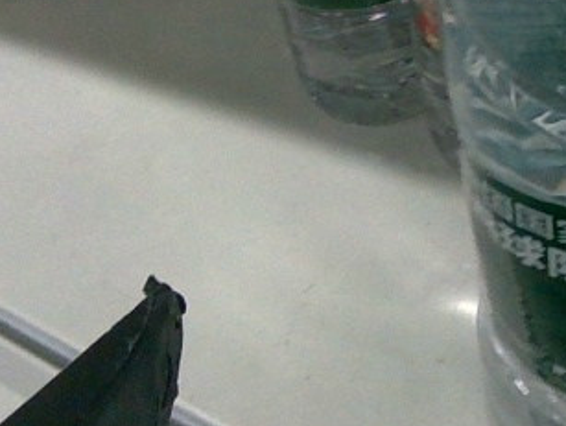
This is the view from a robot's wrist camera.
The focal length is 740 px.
- Depth-wise, which is further back, point <30, 262> or point <4, 100>?
- point <4, 100>
- Camera-to-point <417, 268> range?
- 24.1 cm
- Distance of point <314, 50> relative to point <83, 410>?
- 19.8 cm
